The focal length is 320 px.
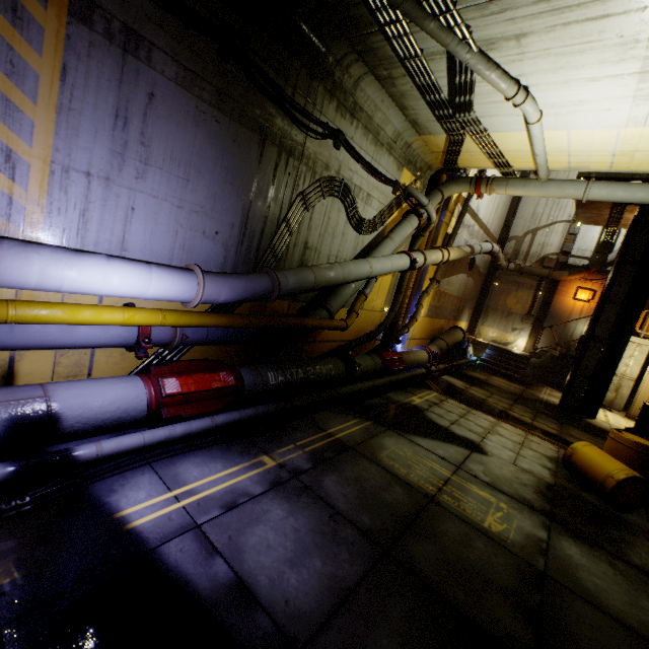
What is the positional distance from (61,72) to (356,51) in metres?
5.15

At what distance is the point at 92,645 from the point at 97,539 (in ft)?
2.98

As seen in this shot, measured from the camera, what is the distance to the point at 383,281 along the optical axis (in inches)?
433

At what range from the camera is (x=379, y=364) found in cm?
981

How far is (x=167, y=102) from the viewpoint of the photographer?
463 cm

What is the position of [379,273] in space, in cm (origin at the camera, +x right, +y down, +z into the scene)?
(140, -130, 824)

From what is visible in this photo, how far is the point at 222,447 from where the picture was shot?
4828 mm

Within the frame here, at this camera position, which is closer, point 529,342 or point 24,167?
point 24,167

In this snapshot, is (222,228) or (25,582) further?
(222,228)

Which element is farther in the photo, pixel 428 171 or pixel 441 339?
pixel 441 339

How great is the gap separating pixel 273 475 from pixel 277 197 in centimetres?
512

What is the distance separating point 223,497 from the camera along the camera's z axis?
390cm

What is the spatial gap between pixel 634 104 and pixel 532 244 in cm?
1535

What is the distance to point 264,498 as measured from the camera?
4.05m

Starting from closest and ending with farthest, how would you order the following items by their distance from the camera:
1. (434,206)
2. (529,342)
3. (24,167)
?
(24,167), (434,206), (529,342)

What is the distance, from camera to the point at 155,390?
179 inches

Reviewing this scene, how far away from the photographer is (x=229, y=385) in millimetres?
5426

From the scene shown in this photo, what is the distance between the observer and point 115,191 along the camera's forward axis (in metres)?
4.48

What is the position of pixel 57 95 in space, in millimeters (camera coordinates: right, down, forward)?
(-3106, -2658, 3771)

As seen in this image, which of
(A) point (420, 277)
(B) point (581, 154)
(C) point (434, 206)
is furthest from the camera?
(A) point (420, 277)

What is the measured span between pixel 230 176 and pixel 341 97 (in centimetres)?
338

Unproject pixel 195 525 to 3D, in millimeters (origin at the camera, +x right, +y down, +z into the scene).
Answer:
(-1361, 2119, 3416)

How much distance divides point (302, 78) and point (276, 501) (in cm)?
722
